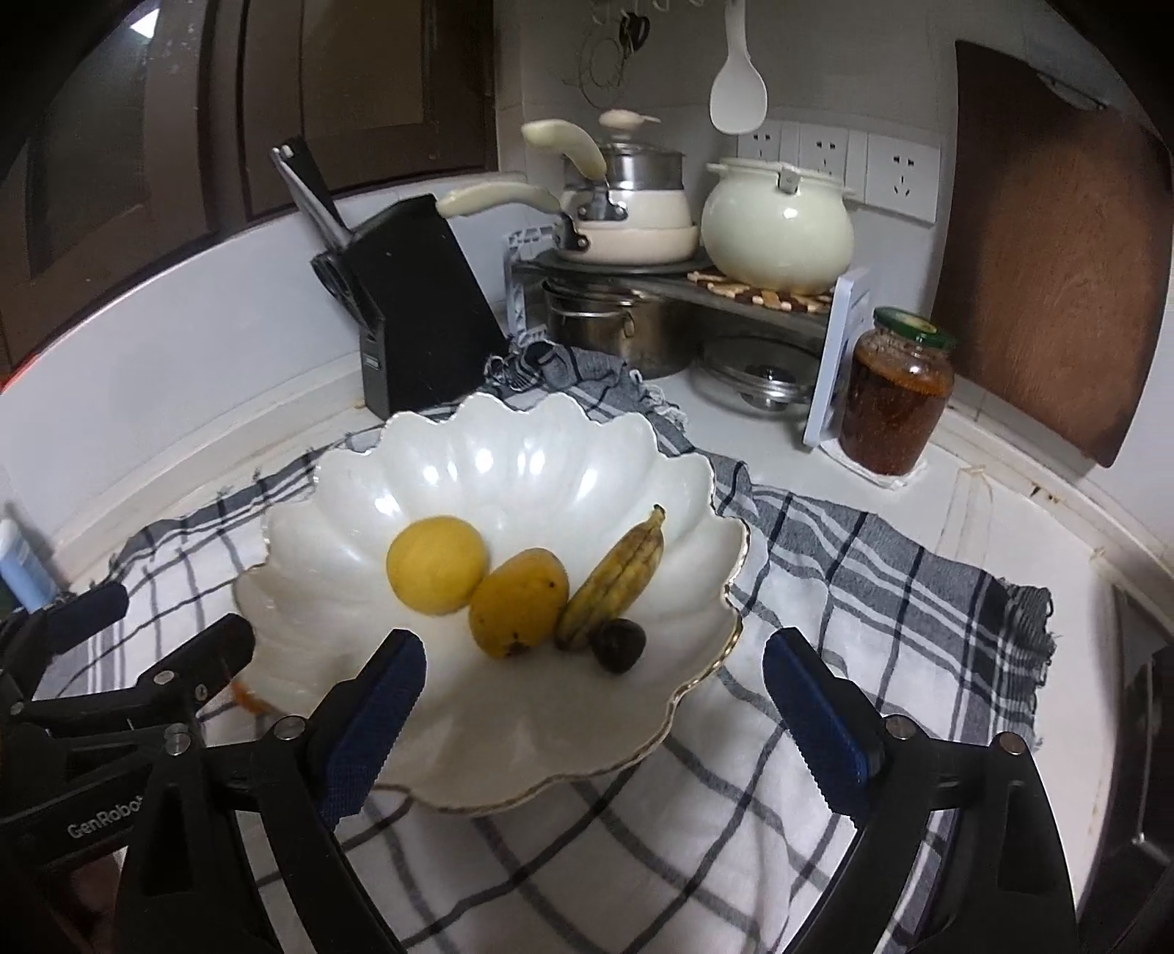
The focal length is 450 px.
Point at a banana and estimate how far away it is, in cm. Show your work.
Location: (629, 564)
Edges: (596, 565), (635, 599)
Apparent size = √((635 − 596)² + (599 − 565)²) = 52 px
Actual size ≈ 2.8 cm
Depth = focal length × actual size ÷ apparent size = 450 × 2.8 ÷ 52 = 24.2 cm
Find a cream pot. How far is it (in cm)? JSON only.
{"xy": [776, 227], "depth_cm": 32.7}
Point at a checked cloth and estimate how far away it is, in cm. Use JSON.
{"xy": [711, 846], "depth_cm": 16.1}
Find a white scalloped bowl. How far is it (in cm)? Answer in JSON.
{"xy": [491, 733], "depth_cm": 20.2}
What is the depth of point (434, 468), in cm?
32.5
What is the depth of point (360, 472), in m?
0.298
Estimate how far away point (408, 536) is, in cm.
23.5
